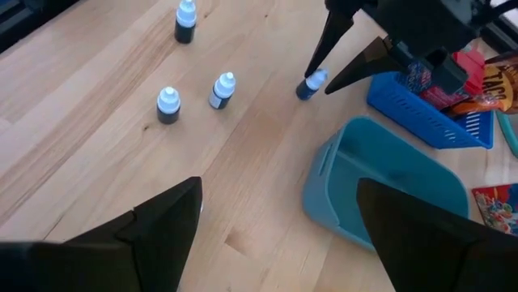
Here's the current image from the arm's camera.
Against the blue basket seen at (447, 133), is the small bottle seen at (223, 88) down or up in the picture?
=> Up
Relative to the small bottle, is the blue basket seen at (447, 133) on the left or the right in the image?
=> Right
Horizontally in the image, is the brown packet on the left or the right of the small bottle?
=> Right
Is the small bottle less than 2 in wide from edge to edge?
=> Yes
